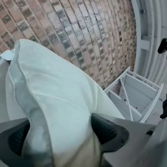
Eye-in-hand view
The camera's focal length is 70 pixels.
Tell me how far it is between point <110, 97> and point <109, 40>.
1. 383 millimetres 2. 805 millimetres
2. 805 millimetres
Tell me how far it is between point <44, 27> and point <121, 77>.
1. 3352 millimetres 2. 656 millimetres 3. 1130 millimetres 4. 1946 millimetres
3. 1130 millimetres
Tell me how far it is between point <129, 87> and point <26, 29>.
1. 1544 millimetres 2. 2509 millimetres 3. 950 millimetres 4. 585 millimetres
1. 1544 millimetres
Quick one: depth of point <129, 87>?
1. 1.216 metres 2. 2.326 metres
1. 1.216 metres
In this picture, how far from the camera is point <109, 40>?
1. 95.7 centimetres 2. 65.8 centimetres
2. 65.8 centimetres
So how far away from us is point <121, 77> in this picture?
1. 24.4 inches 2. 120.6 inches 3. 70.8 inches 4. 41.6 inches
4. 41.6 inches
